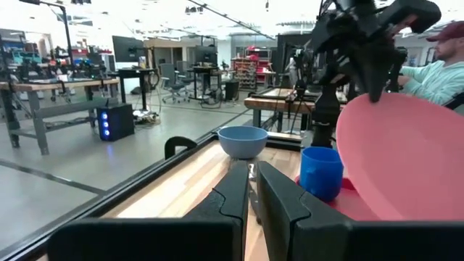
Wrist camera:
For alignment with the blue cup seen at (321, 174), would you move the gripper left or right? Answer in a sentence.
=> To center on the blue cup seen at (321, 174), the arm must translate right.
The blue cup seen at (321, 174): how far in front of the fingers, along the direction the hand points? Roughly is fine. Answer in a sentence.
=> The along-axis distance from the fingertips to the blue cup seen at (321, 174) works out to 30 centimetres.
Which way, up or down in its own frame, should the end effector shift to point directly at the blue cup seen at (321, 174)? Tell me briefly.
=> Go down.
